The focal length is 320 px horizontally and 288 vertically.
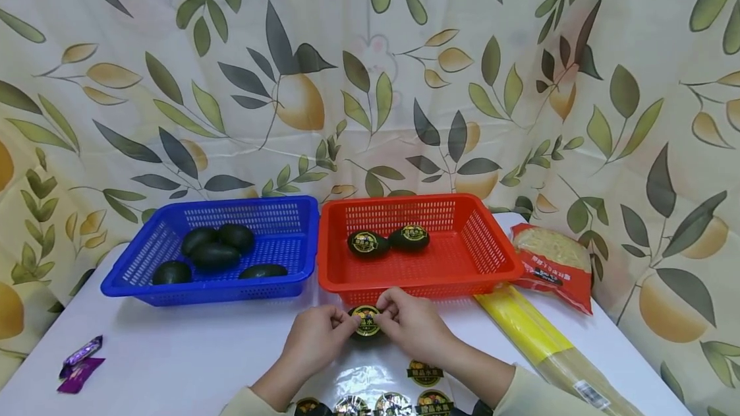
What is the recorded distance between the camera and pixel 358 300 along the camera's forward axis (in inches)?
22.57

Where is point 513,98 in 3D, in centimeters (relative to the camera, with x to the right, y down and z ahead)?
(28.2, -23.8, 63.0)

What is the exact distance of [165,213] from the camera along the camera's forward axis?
690 millimetres

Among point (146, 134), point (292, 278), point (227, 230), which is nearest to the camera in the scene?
point (292, 278)

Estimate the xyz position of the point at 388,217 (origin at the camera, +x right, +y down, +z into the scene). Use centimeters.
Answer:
(5.0, 3.0, 84.1)

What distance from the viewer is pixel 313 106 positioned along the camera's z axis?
0.590 metres

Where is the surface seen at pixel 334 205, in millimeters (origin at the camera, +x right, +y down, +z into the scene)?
(-76, -6, 679)

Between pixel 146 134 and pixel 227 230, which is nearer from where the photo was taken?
pixel 146 134

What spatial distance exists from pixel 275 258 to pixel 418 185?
36.9cm

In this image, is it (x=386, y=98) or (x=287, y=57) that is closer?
(x=287, y=57)

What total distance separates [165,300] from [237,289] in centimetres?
13.7

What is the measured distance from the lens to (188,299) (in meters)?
0.553

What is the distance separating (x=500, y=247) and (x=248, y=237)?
1.705 feet

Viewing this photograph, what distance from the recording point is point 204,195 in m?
0.702

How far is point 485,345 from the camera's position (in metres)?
0.588

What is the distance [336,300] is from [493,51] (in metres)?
0.582

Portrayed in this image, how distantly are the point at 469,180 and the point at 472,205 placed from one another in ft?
0.262

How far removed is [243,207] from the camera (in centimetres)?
72.7

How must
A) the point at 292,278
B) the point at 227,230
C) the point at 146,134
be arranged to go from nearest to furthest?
1. the point at 292,278
2. the point at 146,134
3. the point at 227,230

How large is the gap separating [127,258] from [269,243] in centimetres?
26.5

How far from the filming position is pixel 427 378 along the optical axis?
0.474 metres

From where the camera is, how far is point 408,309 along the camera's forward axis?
42.6 cm

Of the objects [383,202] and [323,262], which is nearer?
[323,262]
